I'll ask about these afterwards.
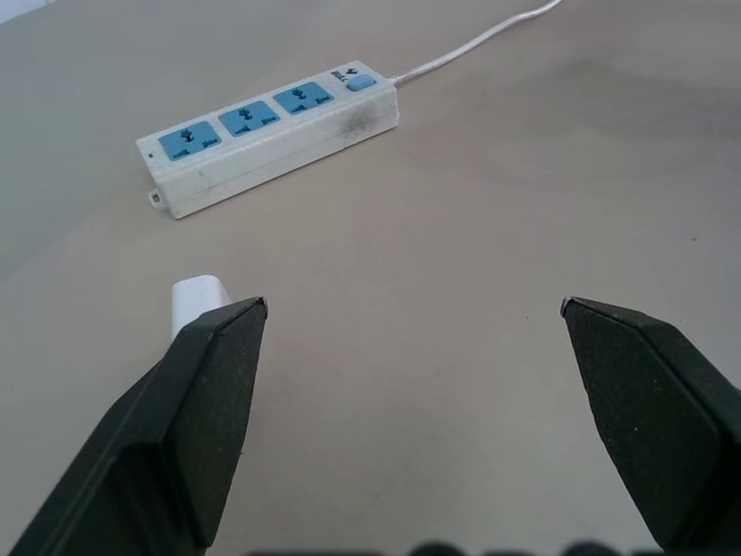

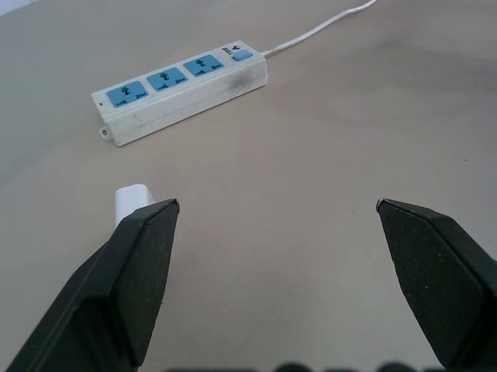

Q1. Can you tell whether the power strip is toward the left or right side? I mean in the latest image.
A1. left

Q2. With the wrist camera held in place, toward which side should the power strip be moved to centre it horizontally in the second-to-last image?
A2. right

